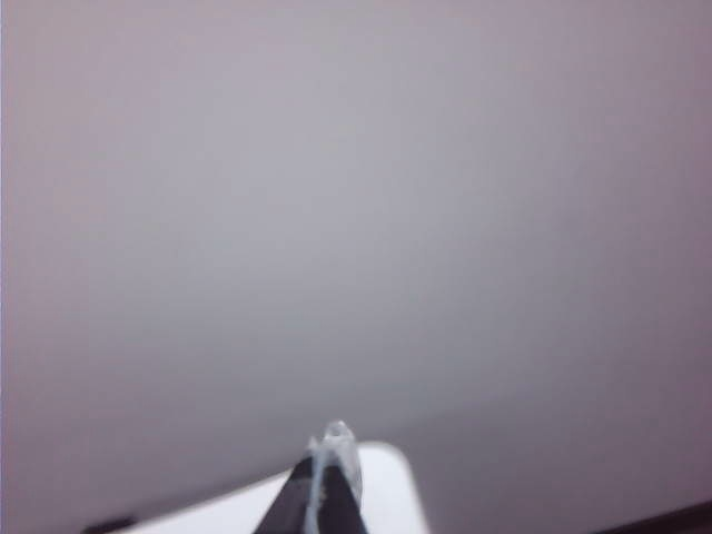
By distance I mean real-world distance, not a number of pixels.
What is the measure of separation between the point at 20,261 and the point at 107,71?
0.306 meters

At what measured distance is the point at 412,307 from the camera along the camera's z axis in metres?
0.841

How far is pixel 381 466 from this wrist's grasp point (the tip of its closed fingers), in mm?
444

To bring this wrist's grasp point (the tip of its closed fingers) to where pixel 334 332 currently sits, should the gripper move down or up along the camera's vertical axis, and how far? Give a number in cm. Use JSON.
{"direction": "down", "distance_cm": 7.4}

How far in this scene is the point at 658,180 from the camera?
80.8cm

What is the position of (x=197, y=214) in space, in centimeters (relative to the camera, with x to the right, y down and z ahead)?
(-24.1, -7.5, 74.0)

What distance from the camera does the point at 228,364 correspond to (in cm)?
83.5

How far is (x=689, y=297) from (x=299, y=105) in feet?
2.462

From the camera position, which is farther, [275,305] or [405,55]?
[275,305]

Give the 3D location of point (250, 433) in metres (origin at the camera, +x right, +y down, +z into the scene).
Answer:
(-0.195, 0.293, 0.886)

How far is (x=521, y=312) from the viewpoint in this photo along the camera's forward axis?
0.871 m

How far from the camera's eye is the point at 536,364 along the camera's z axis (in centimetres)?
91.3

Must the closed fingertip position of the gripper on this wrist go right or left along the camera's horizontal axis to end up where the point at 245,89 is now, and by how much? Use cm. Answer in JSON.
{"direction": "left", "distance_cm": 14.8}

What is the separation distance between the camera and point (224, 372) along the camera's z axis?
2.752 ft

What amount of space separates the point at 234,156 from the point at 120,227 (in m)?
0.196

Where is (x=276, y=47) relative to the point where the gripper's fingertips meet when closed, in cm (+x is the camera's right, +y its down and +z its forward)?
(-10.4, -32.3, 57.0)

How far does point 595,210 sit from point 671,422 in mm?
499

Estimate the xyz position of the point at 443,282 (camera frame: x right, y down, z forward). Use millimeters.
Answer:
(133, 27, 830)

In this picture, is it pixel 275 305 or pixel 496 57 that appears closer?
pixel 496 57

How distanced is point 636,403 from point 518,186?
51.6cm

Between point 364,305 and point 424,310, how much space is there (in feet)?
0.337

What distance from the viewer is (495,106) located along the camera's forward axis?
0.730 m

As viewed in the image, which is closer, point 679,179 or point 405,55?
point 405,55

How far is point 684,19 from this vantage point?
0.707 m

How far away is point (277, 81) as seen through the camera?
68.3 centimetres
